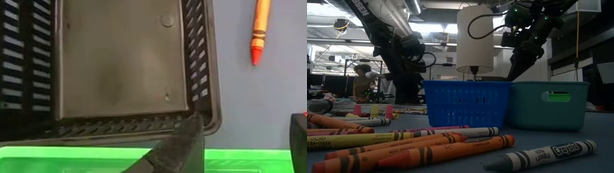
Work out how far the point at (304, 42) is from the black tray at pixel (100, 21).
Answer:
5.6 in
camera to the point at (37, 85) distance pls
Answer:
8.1 in
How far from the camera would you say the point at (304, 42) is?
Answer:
8.2 in
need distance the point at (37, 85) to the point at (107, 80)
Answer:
1.6 in
